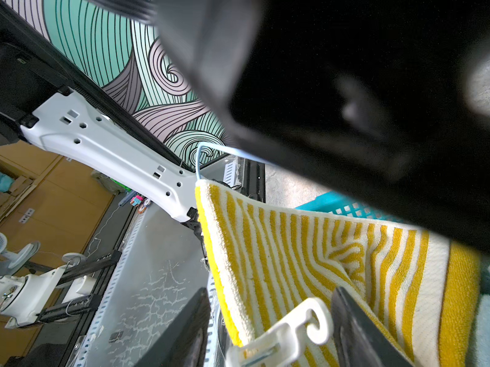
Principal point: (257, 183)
[request] Position of the white clothespin w.r.t. the fingertips, camera axes x right, y down, z forward, in inches.
[reply] (0.2, 0.3, -0.7)
